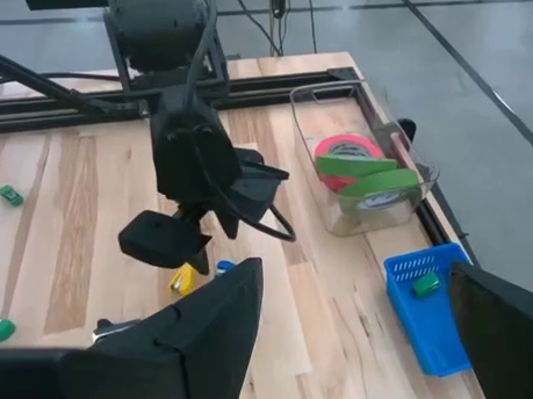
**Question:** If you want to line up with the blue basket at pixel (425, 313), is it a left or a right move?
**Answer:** Should be right.

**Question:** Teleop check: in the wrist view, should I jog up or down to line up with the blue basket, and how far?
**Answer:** Nudge it 252 millimeters down.

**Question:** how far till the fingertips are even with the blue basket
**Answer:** 329 millimeters along the approach axis.

